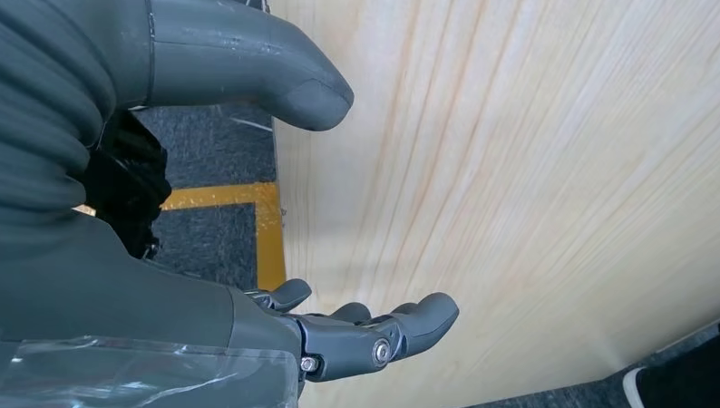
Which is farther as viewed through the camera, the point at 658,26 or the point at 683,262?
the point at 683,262

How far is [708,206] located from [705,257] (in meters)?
0.107

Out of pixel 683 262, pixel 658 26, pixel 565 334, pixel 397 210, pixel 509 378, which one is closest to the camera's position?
pixel 658 26

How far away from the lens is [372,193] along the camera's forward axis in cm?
18.5

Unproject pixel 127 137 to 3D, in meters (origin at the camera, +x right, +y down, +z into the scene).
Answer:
(-0.231, -0.066, 0.380)

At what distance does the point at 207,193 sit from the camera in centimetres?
82.8

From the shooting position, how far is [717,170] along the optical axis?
0.233m

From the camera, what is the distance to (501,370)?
49.7 centimetres

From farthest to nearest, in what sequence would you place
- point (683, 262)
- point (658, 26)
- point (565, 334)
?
point (565, 334) → point (683, 262) → point (658, 26)

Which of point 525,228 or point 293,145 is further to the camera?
point 525,228

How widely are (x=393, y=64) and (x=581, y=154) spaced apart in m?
0.118

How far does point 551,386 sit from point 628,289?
378 mm

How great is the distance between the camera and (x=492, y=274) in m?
0.277

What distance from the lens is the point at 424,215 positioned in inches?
8.15

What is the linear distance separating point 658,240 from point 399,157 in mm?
242

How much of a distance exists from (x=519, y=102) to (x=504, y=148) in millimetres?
25

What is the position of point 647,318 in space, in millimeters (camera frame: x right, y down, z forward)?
(332, 132, 452)

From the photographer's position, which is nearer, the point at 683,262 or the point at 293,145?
the point at 293,145

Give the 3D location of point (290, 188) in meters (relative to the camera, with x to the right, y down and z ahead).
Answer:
(-0.031, -0.007, 0.171)

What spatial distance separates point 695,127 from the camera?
0.197 m

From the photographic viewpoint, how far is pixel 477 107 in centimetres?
15.8

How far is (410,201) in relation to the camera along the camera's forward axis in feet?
0.642

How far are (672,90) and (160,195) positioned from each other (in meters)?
0.420
